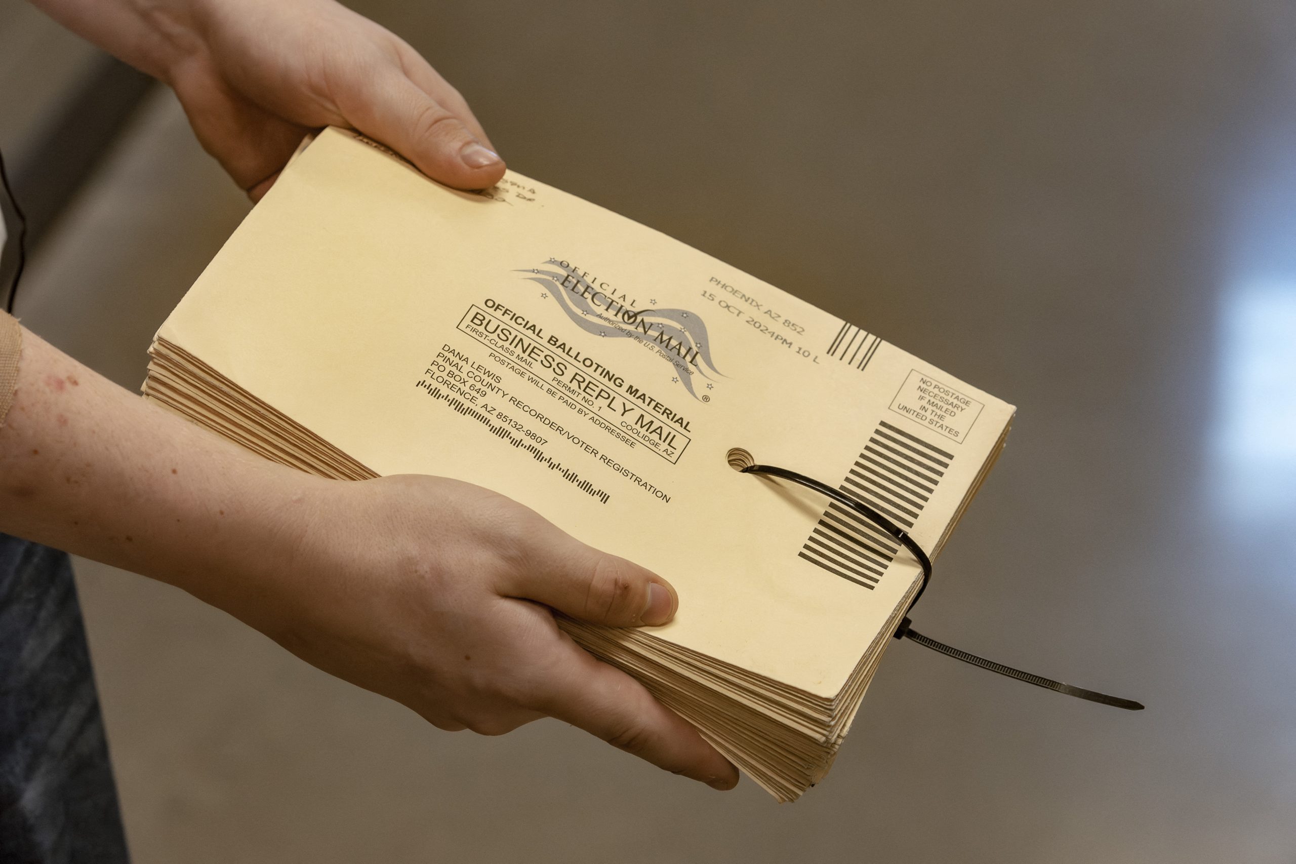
Roughly how long would you say the stack of envelopes is? (in inches) -> 9.4 in.
